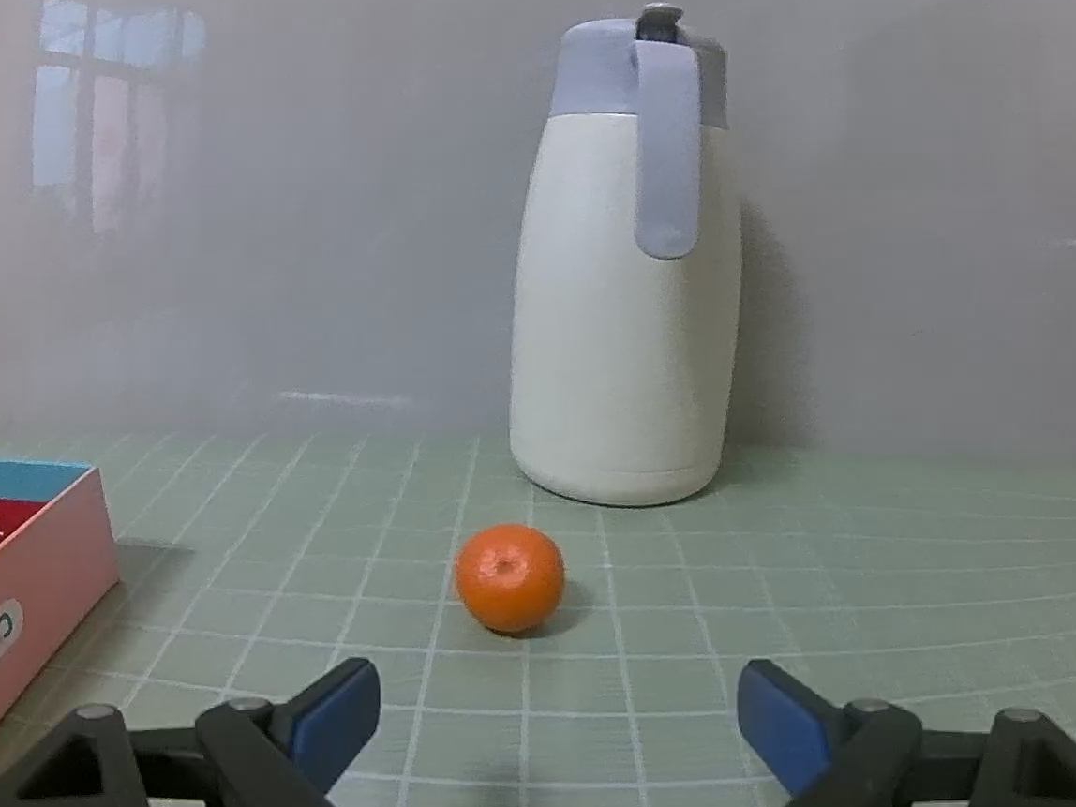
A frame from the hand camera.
If a slot were just wide enough for the white thermos jug to pass through, could the orange seen at (512, 576) pass through it too? Return JSON.
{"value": "yes"}
If claim one is that the orange seen at (512, 576) is narrower than the white thermos jug and claim two is that the orange seen at (512, 576) is wider than the white thermos jug, which is mistaken, claim two or claim one? Return JSON.
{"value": "claim two"}
